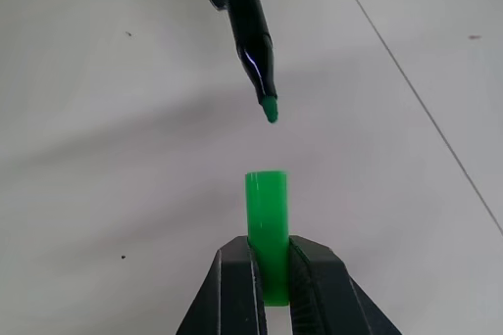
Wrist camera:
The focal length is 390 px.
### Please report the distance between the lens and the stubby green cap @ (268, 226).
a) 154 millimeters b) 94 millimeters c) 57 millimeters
b

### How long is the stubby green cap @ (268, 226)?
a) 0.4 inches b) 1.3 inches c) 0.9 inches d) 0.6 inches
b

